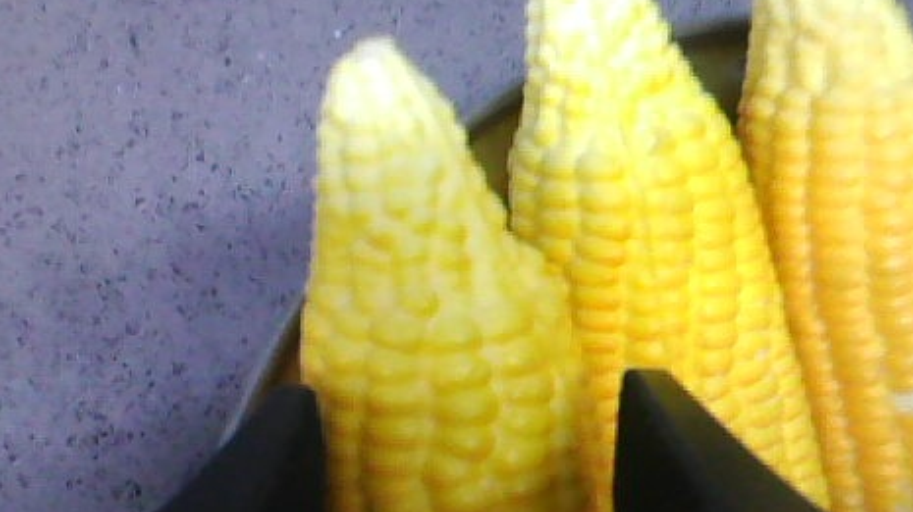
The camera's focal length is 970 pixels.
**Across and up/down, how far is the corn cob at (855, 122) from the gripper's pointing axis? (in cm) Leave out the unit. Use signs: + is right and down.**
[6.6, -2.4]

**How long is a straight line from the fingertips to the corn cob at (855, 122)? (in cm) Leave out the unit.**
8.9

